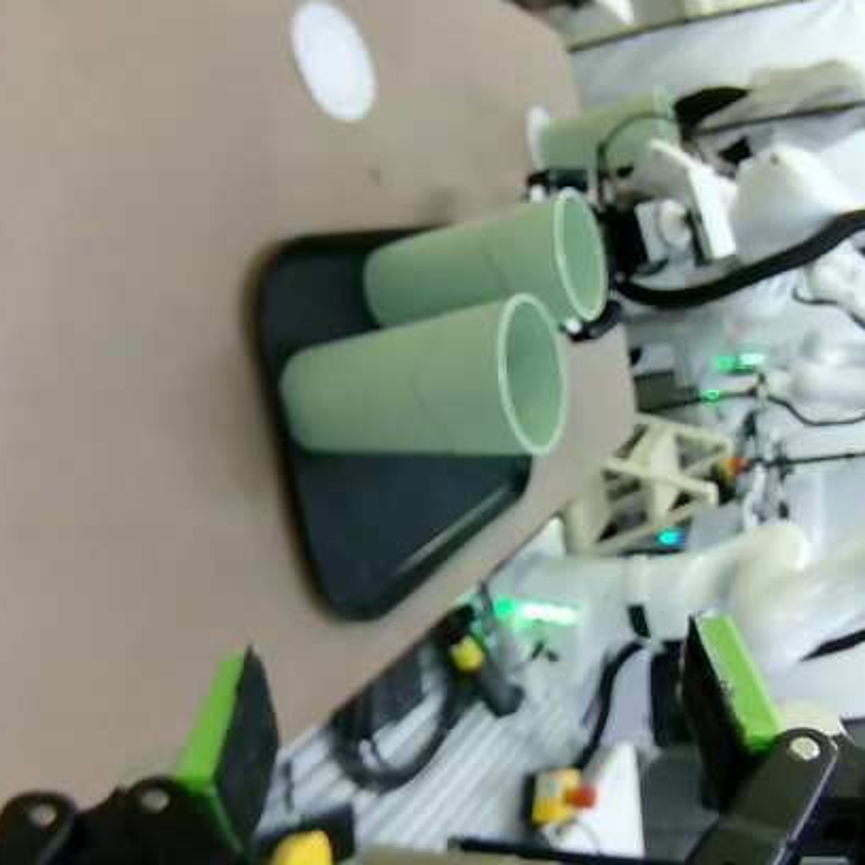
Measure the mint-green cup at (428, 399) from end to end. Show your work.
Physical size ≈ 17.0 cm
Endpoints: (290, 434), (562, 366)
Apparent size = sqrt((562 - 290)^2 + (434 - 366)^2) = 280 px
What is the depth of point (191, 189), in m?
0.43
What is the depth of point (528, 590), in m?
1.03
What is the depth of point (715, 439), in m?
2.15
